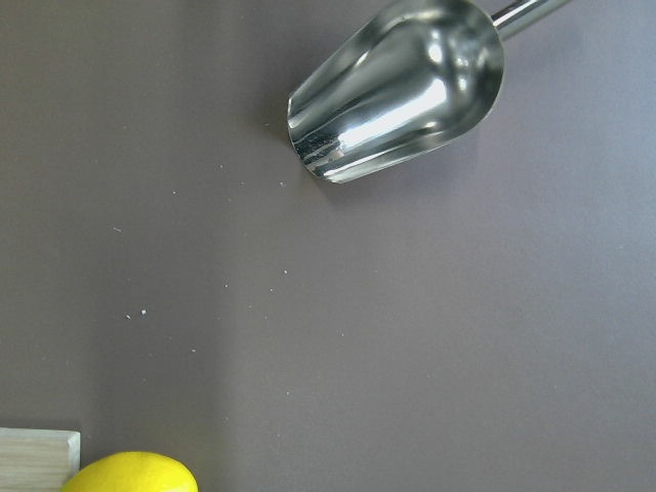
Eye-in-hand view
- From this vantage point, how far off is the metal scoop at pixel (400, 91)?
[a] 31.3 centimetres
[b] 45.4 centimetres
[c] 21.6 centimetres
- [a]
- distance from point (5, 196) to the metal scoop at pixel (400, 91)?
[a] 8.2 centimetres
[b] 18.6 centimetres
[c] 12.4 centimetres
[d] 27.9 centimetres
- [d]
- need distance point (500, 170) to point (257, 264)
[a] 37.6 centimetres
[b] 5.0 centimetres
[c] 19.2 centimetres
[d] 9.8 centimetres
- [c]
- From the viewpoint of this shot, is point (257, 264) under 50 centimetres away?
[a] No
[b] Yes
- [b]
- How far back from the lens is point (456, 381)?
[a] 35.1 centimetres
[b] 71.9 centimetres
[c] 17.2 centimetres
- [a]
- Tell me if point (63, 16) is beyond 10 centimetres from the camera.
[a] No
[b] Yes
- [b]
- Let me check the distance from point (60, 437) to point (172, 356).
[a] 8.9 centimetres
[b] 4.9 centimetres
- [a]
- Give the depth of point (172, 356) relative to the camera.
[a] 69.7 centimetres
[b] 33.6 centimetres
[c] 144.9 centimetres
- [b]
